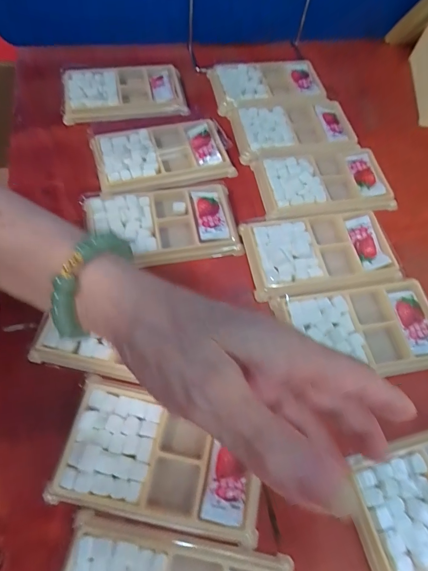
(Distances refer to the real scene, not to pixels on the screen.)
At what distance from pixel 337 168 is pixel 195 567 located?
36.2cm

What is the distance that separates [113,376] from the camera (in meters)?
0.259

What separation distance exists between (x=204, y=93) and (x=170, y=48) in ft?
0.254

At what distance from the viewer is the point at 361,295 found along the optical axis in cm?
30.2

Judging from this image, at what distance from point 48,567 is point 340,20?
2.387 ft

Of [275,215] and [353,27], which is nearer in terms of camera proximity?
[275,215]

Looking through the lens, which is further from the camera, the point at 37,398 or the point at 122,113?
the point at 122,113

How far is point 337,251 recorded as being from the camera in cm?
31.7

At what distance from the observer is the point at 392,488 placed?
0.763 feet

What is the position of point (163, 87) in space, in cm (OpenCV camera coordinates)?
(-6.0, -23.5, 41.0)

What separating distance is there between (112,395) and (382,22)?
2.344ft

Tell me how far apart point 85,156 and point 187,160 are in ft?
0.352

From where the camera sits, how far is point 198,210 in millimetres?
327

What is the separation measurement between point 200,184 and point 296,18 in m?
0.353

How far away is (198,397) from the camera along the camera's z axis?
4.73 inches

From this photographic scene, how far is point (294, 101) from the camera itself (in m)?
0.411

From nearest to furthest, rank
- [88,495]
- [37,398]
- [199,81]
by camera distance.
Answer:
[88,495] < [37,398] < [199,81]

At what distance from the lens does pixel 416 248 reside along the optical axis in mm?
343

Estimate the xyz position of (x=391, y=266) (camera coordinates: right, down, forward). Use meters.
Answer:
(0.160, -0.017, 0.313)

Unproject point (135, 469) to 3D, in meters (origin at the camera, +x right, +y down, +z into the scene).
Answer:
(-0.051, 0.120, 0.228)

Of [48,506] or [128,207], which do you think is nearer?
[48,506]

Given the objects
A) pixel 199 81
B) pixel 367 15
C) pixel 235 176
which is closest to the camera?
pixel 235 176

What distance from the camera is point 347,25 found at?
55.2 centimetres
